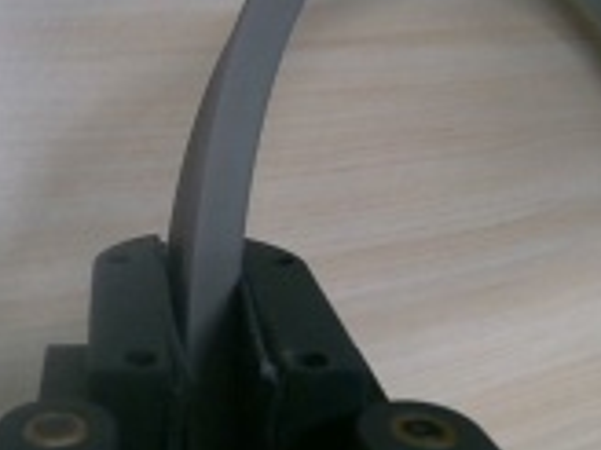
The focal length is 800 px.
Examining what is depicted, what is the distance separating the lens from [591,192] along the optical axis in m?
0.23

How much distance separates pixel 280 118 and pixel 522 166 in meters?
0.07

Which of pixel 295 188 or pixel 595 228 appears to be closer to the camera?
pixel 295 188

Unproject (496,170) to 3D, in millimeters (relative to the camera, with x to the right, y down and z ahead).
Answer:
(46, -13, 210)

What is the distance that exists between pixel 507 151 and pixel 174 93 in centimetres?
9.4

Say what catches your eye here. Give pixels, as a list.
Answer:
- grey ring (518,93)

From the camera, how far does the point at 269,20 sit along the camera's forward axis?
0.10 metres

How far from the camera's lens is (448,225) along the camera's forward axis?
198 millimetres

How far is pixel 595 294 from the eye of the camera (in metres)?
0.23

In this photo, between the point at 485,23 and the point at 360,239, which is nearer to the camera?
the point at 360,239

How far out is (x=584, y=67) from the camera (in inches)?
9.23

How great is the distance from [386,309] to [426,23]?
0.07 metres

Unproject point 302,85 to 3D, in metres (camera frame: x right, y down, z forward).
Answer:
(-0.001, -0.030, 0.175)

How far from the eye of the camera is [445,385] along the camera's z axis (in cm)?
19.2

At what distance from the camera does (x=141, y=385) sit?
0.247ft

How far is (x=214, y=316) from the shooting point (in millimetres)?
94

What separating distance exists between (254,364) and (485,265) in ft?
0.43

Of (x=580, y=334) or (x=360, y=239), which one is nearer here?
(x=360, y=239)
